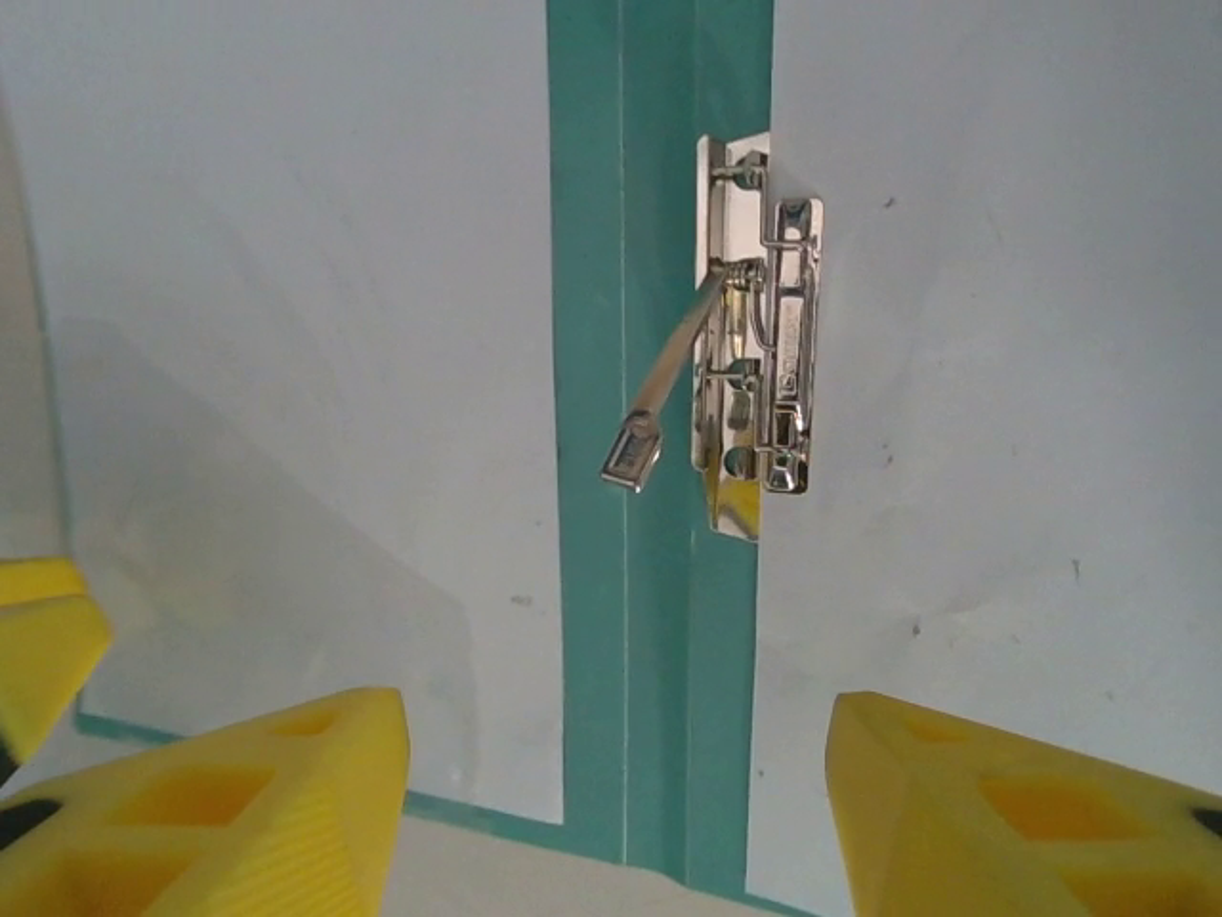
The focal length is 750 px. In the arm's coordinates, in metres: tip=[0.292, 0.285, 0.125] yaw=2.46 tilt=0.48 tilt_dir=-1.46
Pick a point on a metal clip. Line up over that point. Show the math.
Metal clip: at (749, 323)
Spot straight below the gripper: (760, 535)
Offset right in the image ≈ -0.004 m
Offset up in the image ≈ 0.054 m
Image right, in the arm's axes = (cos(yaw), sin(yaw)) = (cos(2.46), sin(2.46)) = (-0.777, 0.630)
Image up, in the arm's axes = (-sin(yaw), cos(yaw)) = (-0.630, -0.777)
Move = offset right * image right + offset up * image up = -0.004 * (-0.777, 0.630) + 0.054 * (-0.630, -0.777) = (-0.031, -0.044) m
Goal = tip + move = (0.292, 0.285) + (-0.031, -0.044) = (0.261, 0.241) m
Length of the move = sqrt((-0.031)^2 + (-0.044)^2) = 0.054 m
Lined up before the move (within 0.02 m)? 0.054 >= 0.02, so no
